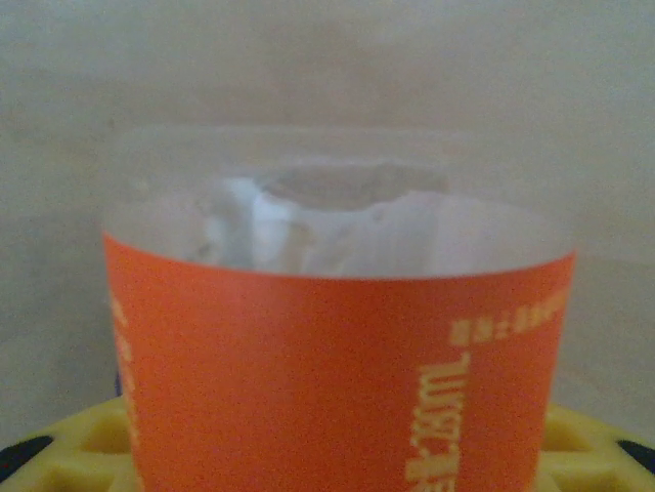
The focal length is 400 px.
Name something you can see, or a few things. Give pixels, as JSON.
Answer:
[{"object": "orange-band bottle", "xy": [338, 349]}]

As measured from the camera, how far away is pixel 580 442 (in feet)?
0.204

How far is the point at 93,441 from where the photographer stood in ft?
0.204

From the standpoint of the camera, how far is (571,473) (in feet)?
0.179

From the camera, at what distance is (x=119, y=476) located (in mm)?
54

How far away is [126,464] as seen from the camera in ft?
0.184

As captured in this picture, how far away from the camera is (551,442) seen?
6.6cm

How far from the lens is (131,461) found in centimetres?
5.7

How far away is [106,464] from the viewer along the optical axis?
0.056 metres
